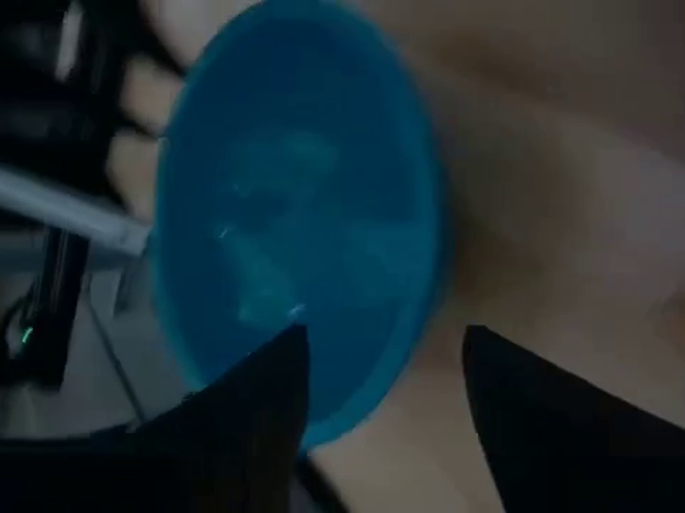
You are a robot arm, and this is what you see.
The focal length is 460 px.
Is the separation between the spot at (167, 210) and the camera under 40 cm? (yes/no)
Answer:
yes
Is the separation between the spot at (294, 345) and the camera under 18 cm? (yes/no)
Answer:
yes
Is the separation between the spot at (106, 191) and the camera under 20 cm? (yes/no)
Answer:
no
